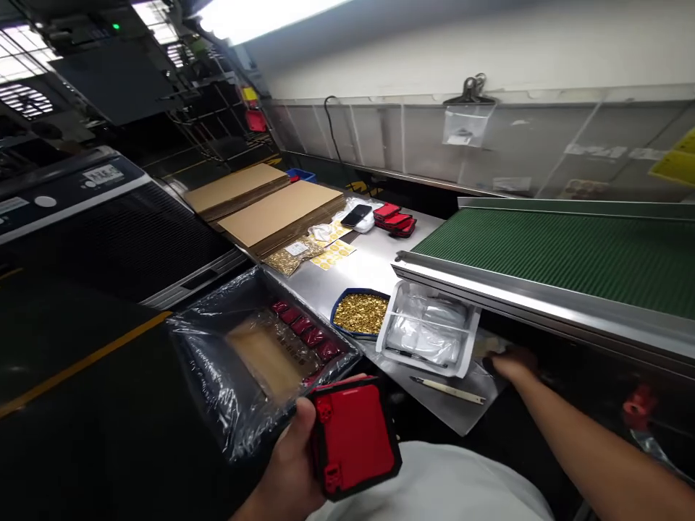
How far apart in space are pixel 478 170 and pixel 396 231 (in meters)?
0.35

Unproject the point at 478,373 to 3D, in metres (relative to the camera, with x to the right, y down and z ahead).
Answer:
(0.314, 0.358, 0.541)

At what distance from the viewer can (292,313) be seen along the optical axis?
895mm

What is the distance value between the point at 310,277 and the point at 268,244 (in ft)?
0.81

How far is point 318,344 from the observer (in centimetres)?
80.6

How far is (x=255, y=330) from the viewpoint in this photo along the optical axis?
91.8cm

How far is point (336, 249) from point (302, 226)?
0.19 metres

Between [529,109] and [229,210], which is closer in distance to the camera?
[529,109]

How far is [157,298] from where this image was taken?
1.19 m

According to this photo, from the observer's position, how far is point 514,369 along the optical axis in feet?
1.41

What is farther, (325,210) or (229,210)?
(229,210)

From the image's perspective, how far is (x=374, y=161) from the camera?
914mm

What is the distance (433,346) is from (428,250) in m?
0.33

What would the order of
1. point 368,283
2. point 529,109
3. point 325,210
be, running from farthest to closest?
point 325,210 → point 368,283 → point 529,109

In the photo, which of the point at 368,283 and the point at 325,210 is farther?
the point at 325,210

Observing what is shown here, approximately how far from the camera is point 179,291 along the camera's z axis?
1.23 meters

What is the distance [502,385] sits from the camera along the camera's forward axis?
20.20 inches

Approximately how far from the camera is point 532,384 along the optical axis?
1.229 ft

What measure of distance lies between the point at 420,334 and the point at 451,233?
1.215 feet

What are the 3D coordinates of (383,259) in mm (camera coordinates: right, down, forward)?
(146, -6, 914)

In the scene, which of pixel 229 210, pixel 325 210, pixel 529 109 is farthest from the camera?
pixel 229 210

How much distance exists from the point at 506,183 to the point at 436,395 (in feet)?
2.46

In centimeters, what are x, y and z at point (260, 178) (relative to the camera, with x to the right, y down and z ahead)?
(-45.6, -56.9, 116.4)
